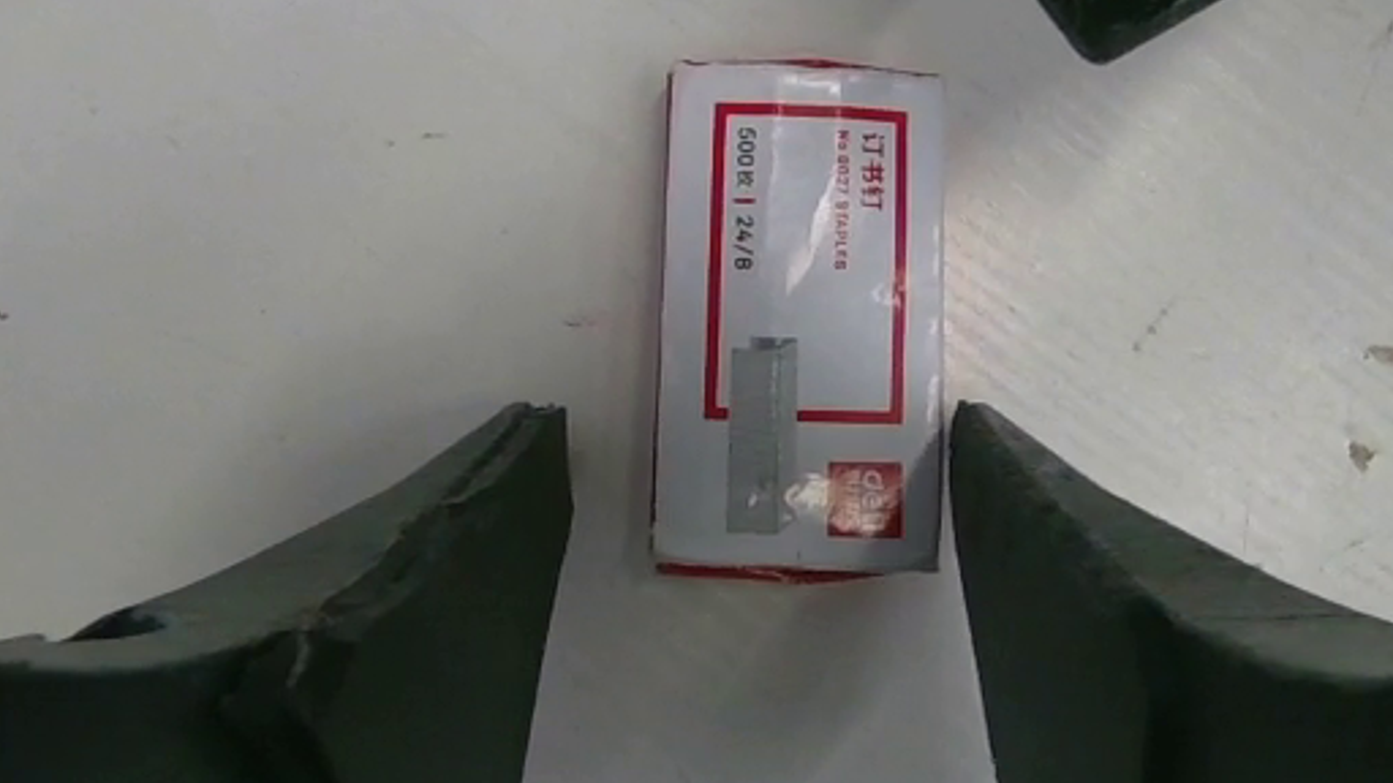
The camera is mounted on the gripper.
### How long is the box @ (801, 322), measured along its longest visible side?
71 mm

### Planning a pinch grasp: is the box @ (801, 322) narrower than the 20 mm finger gap? Reply YES or NO.
NO

### the depth at the box @ (801, 322)?
145 mm

